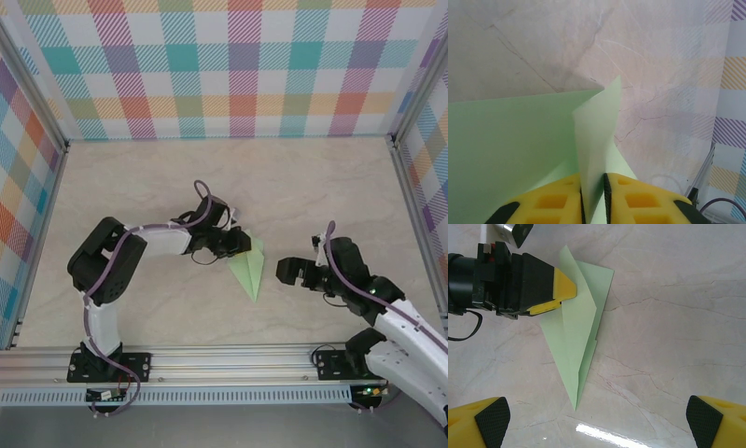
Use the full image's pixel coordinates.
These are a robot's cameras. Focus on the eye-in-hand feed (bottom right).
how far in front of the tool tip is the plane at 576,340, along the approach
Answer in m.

0.150

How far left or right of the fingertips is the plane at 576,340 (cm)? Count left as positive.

+2.7

